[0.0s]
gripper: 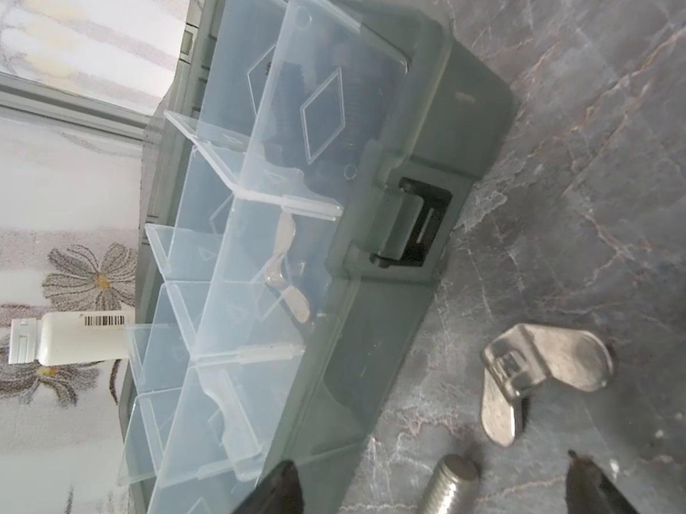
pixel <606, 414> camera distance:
0.095m
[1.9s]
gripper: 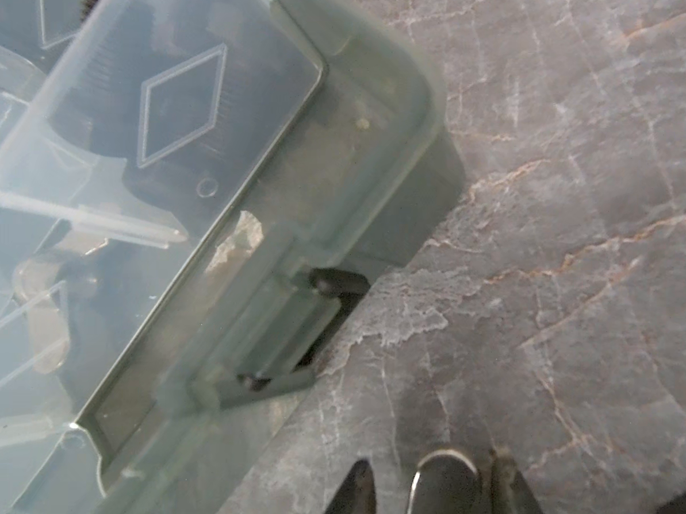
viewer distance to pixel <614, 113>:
0.089m
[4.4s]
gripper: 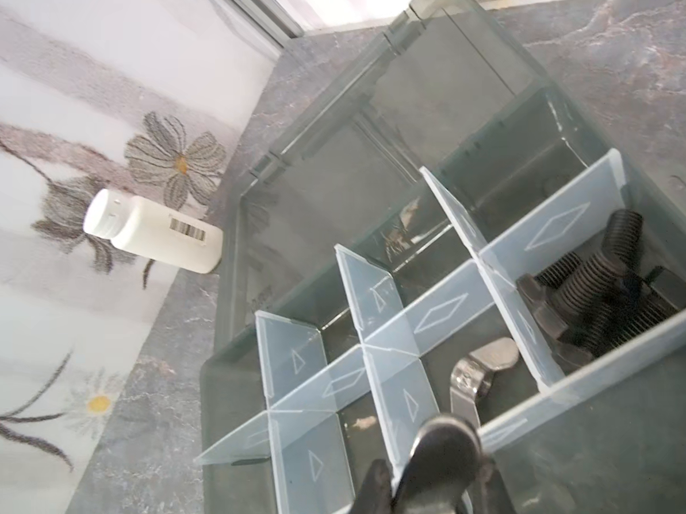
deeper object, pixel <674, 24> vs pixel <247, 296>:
pixel <247, 296>
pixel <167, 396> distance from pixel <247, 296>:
0.155m
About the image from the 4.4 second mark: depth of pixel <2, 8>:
0.426m
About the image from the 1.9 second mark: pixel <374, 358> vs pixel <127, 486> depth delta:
0.032m
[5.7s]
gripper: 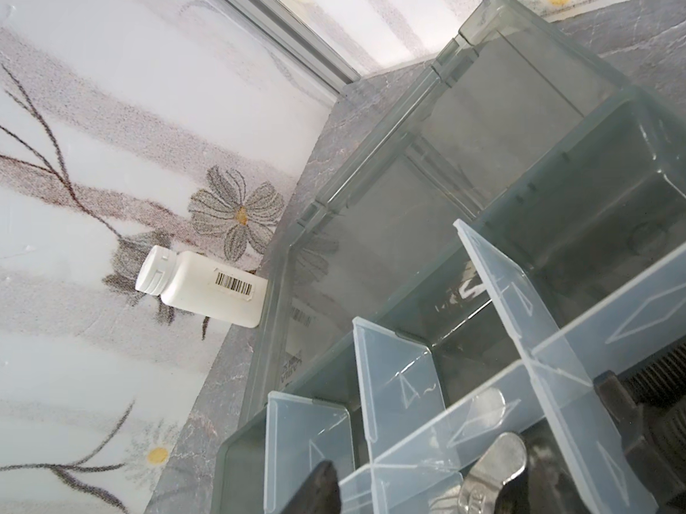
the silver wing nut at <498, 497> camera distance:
0.139m
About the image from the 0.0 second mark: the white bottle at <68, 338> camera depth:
0.457m
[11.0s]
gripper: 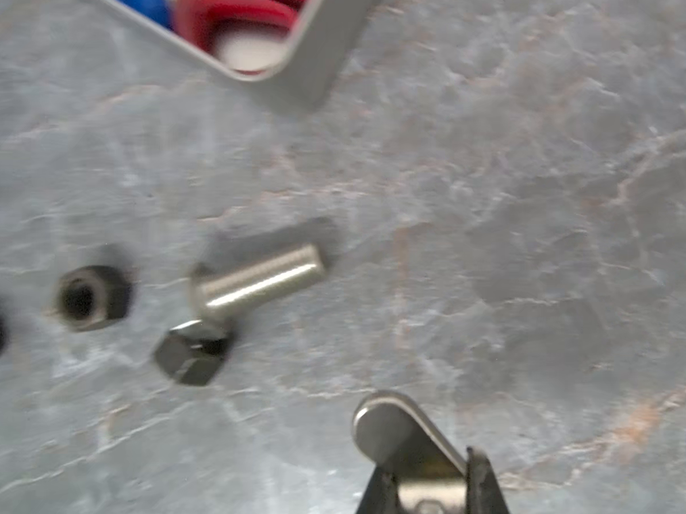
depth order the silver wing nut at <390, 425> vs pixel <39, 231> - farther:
pixel <39, 231>
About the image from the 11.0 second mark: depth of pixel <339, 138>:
0.150m
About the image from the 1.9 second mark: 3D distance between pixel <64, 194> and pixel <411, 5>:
0.106m
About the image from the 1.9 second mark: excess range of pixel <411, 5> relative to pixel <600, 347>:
0.040m
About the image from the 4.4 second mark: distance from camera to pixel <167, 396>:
0.441m
